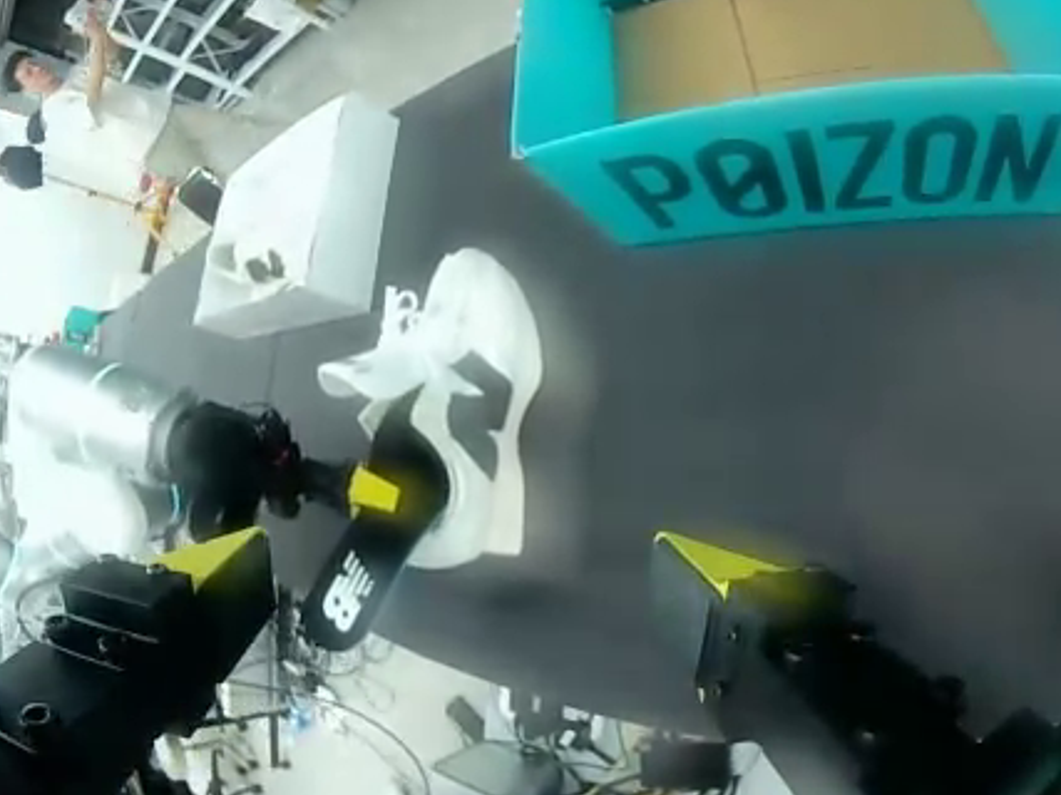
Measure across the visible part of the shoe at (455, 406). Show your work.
Real size ≈ 22.4 cm
Endpoints: (409, 313), (523, 541)
Size in pixels = √((523 - 409)² + (541 - 313)²) = 255 px
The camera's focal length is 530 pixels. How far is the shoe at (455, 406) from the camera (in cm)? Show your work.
Distance from the camera = focal length × real size / size in pixels = 530 × 22.4 / 255 = 46.6 cm
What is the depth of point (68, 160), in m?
3.401
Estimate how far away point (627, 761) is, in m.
0.842
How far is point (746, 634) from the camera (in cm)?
5.9
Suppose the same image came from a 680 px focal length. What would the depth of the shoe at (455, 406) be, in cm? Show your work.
Distance from the camera = focal length × real size / size in pixels = 680 × 22.4 / 255 = 59.7 cm
